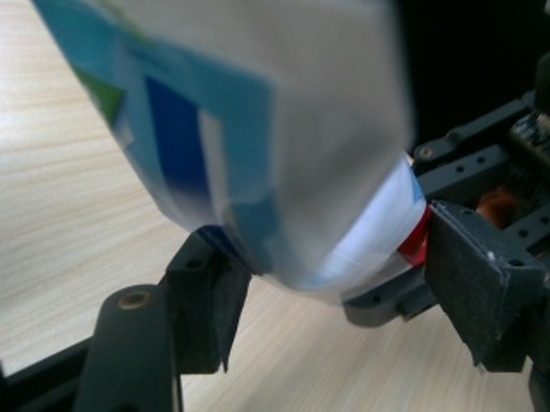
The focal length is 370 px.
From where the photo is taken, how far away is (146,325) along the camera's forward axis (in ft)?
0.210

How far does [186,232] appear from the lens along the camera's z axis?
0.234 metres

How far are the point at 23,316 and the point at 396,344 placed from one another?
217 mm

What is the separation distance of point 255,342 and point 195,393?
4.2 cm

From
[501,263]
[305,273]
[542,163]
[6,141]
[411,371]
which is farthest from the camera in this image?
[411,371]

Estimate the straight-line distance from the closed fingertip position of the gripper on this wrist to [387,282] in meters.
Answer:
0.036

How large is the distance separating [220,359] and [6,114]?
0.227 m

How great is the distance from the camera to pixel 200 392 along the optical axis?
178 millimetres

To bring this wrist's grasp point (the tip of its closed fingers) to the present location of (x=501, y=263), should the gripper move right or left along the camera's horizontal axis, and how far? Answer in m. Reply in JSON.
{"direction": "right", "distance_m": 0.024}

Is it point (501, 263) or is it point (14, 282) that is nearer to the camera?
point (501, 263)

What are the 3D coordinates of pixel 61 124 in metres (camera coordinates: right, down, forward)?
(-0.135, -0.052, 0.247)

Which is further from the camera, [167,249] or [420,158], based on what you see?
[167,249]

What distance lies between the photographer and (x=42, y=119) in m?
0.242

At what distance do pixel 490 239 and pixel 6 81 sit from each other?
0.291 m

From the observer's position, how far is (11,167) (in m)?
0.211

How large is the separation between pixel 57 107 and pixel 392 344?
27.6cm

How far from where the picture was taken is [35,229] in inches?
7.66

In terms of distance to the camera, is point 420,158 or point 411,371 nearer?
point 420,158

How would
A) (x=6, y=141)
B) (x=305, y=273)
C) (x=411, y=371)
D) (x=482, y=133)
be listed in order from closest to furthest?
(x=305, y=273) → (x=482, y=133) → (x=6, y=141) → (x=411, y=371)

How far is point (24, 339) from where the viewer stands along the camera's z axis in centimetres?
16.2

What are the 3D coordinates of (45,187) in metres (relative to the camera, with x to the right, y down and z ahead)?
(-0.125, -0.010, 0.212)

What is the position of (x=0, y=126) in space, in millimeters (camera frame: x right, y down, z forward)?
(-157, -46, 225)

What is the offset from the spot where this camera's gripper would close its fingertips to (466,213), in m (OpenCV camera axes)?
(0.029, -0.006, -0.025)

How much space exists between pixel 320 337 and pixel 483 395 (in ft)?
0.461

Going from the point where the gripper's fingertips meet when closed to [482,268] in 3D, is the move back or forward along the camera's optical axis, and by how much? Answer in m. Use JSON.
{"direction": "back", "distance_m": 0.041}

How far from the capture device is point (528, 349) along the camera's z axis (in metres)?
0.069

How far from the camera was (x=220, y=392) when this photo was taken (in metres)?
0.182
